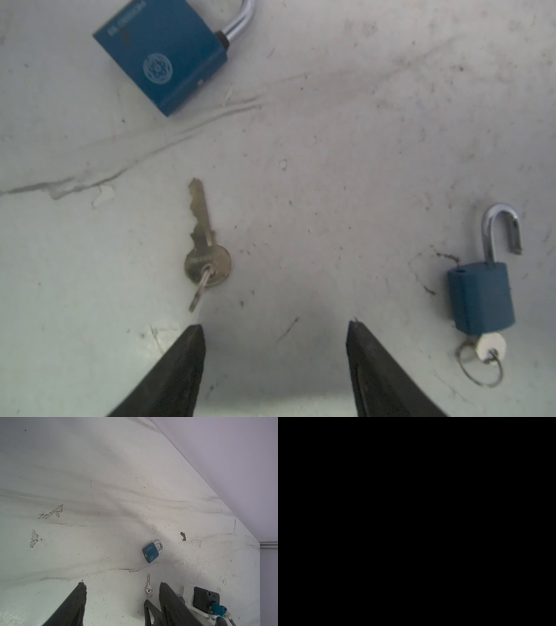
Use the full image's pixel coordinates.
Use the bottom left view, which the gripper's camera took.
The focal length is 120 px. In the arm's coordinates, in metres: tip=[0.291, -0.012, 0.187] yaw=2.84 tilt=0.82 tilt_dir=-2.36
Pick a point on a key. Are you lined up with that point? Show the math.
Key: pixel (148, 583)
Where the gripper would land if it went straight down: (85, 567)
Error right in the image ≈ 0.159 m
Error up in the image ≈ -0.044 m
Image right, in the arm's axes = (cos(yaw), sin(yaw)) = (cos(2.84), sin(2.84)) = (-0.955, 0.297)
Image up, in the arm's axes = (-sin(yaw), cos(yaw)) = (-0.297, -0.955)
Move = error right × image right + error up × image up = 0.159 × (-0.955, 0.297) + (-0.044) × (-0.297, -0.955) = (-0.139, 0.089) m
Target = tip + move = (0.291, -0.012) + (-0.139, 0.089) = (0.152, 0.077) m
Distance to move = √((-0.139)² + 0.089²) = 0.165 m
Lined up (within 0.02 m)? 0.165 ≥ 0.02, so no
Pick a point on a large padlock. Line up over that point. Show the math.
Large padlock: pixel (151, 552)
Where the gripper would land if it went straight down: (85, 567)
Error right in the image ≈ 0.160 m
Error up in the image ≈ 0.028 m
Image right, in the arm's axes = (cos(yaw), sin(yaw)) = (cos(2.84), sin(2.84)) = (-0.955, 0.297)
Image up, in the arm's axes = (-sin(yaw), cos(yaw)) = (-0.297, -0.955)
Move = error right × image right + error up × image up = 0.160 × (-0.955, 0.297) + 0.028 × (-0.297, -0.955) = (-0.161, 0.021) m
Target = tip + move = (0.291, -0.012) + (-0.161, 0.021) = (0.130, 0.009) m
Distance to move = √((-0.161)² + 0.021²) = 0.162 m
Lined up before moving (within 0.02 m)? 0.162 ≥ 0.02, so no
